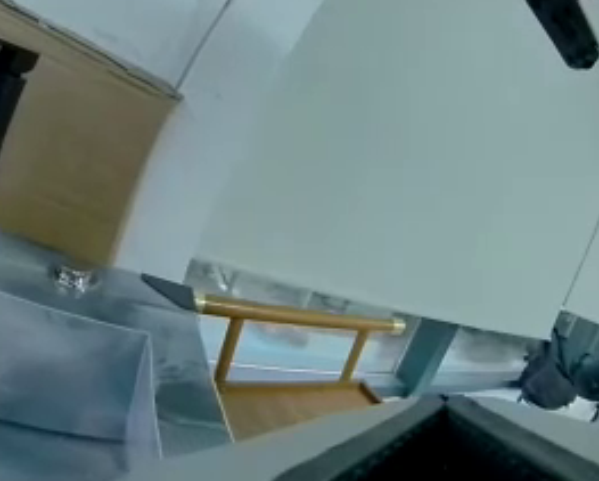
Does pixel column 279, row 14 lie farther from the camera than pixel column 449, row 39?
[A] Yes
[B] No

[B]

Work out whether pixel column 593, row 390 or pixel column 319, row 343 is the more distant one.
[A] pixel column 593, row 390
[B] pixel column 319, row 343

[A]

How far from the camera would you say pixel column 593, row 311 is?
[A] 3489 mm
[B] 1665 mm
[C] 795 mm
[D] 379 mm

[B]

